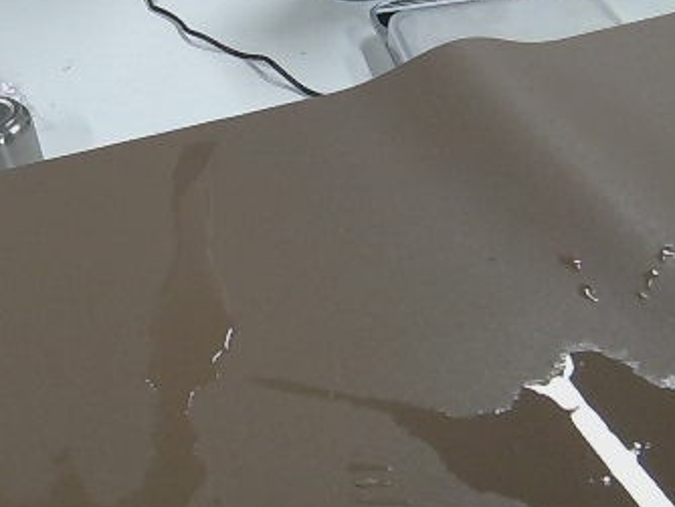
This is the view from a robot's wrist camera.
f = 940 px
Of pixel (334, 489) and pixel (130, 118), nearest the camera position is pixel (334, 489).
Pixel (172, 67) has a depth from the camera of 68.3 centimetres.
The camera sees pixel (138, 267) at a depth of 34.5 centimetres.
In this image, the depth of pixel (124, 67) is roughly 68.6 centimetres.
